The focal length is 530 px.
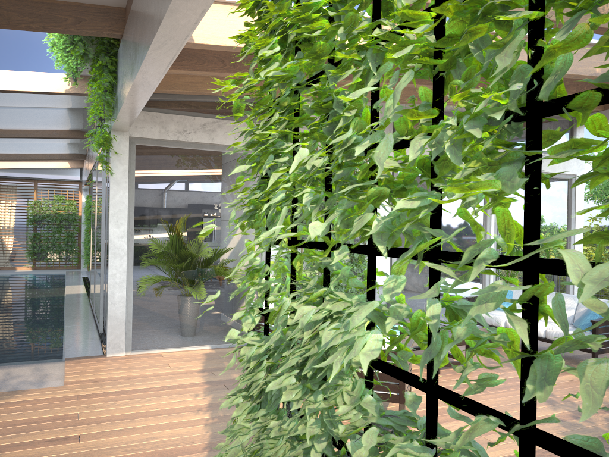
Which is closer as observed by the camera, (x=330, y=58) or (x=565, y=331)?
(x=565, y=331)

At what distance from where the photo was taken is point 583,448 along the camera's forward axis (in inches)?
25.1

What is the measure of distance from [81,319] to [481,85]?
285 inches

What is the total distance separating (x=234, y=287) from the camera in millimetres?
7001

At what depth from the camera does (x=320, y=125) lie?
1.27 metres

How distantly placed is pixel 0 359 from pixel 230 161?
12.2 feet

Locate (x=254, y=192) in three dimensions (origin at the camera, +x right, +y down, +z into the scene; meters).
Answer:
(-0.14, -0.10, 1.48)

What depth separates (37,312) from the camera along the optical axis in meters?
9.80

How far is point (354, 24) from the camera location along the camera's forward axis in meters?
1.05

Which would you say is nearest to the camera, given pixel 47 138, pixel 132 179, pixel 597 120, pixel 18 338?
pixel 597 120

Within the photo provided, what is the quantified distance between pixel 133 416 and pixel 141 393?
0.60m

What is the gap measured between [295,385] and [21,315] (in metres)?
9.74

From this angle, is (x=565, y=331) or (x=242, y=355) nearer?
(x=565, y=331)

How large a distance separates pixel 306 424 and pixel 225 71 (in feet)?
15.7

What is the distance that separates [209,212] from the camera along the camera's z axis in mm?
6852

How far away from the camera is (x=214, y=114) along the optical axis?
6874mm

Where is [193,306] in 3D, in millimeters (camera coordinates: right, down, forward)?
(-1426, 998, 6780)

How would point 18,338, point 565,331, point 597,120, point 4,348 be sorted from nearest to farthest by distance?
point 565,331
point 597,120
point 4,348
point 18,338

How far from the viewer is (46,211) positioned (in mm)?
18023

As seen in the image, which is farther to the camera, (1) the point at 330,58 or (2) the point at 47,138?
(2) the point at 47,138

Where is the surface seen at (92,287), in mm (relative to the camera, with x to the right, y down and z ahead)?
(-4095, 1143, 10187)

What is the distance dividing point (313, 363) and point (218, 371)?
4847 millimetres

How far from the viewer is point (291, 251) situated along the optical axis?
1.43 meters
